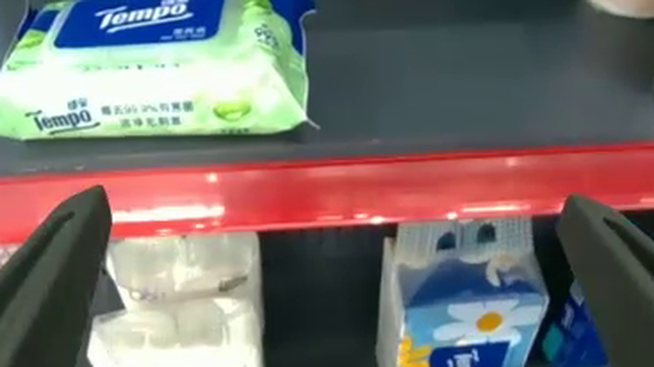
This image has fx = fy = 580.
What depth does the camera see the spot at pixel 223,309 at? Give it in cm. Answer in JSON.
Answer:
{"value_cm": 58.0}
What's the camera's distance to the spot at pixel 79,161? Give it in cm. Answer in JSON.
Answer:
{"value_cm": 33.7}
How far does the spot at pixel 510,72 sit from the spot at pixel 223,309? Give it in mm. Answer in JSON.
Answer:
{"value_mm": 347}
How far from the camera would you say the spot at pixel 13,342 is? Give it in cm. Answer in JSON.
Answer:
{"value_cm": 8.2}
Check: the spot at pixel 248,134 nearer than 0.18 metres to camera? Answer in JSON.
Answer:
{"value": false}
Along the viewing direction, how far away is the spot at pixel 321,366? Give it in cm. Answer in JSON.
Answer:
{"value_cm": 70.5}
